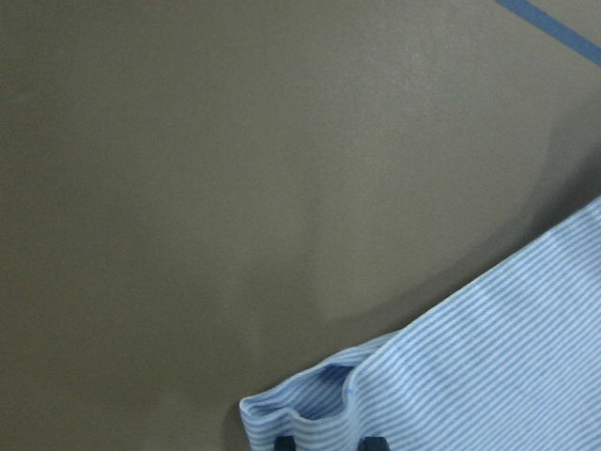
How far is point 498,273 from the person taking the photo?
7.40 inches

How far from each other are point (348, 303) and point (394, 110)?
3.23 inches

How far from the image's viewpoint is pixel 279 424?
0.156 metres

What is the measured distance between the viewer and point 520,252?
19.2 centimetres

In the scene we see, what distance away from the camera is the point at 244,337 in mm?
159

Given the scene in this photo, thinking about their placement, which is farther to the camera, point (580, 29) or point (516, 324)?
point (580, 29)

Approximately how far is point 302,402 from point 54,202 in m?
0.112

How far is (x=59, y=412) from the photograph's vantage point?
5.49 inches

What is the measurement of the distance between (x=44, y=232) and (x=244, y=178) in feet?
0.225

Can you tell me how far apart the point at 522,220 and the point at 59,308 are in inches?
7.48

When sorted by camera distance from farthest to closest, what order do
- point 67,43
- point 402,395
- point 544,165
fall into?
point 544,165 → point 402,395 → point 67,43

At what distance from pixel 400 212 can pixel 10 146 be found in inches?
5.61

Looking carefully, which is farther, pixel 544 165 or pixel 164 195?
pixel 544 165

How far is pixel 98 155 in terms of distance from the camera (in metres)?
0.148

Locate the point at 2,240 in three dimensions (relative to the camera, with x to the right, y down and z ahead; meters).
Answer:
(-0.095, 0.004, 0.138)

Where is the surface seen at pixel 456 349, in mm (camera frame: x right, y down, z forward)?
(63, 49, 176)

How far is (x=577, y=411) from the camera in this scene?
0.194 metres

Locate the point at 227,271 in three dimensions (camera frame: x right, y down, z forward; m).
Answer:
(-0.027, 0.016, 0.159)

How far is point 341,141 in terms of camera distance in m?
0.176

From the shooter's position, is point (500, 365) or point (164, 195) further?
point (500, 365)

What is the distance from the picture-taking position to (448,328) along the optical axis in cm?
17.8

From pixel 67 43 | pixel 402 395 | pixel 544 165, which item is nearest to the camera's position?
pixel 67 43

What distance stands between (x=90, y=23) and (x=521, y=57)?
0.184m
